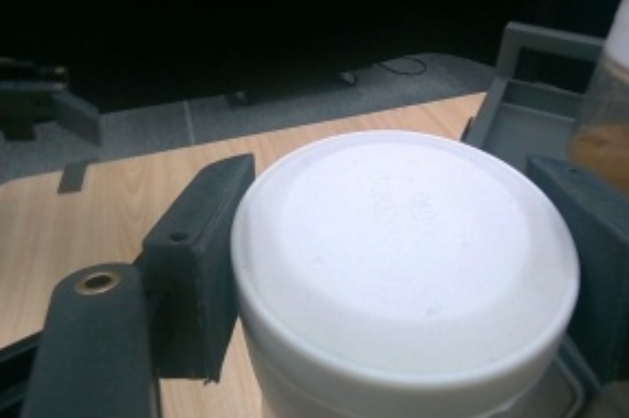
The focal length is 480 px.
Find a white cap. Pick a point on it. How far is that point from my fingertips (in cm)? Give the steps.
Where the fingertips would meet: at (383, 184), depth ≈ 11.2 cm
White cap: at (405, 256), depth ≈ 7.8 cm
Ahead = object depth − fingertip depth = 7.8 − 11.2 = -3.4 cm
Right of the fingertips ≈ 0.1 cm
Down from the fingertips ≈ 1.0 cm
Total distance = √(ahead² + right² + down²) = √((-3.4)² + 0.1² + 1.0²) = 3.5 cm
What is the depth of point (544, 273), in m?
0.075
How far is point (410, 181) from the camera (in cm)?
9.3
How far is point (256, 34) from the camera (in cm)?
148.7
